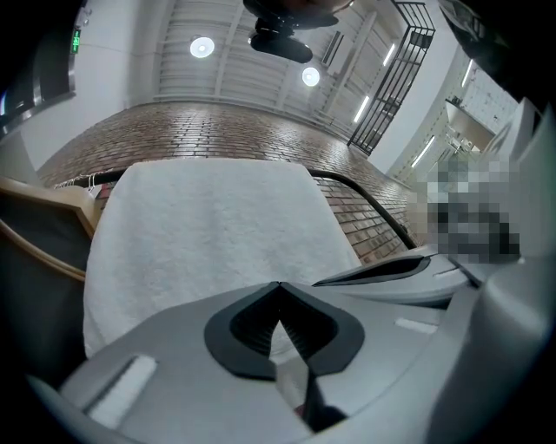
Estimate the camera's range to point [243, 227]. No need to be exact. 7 inches
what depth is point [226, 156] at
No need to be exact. 27 inches
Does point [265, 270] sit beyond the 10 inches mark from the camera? No
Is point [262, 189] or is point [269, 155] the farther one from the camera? Point [269, 155]
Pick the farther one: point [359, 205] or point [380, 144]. Point [380, 144]
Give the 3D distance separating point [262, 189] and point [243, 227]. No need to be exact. 3 inches
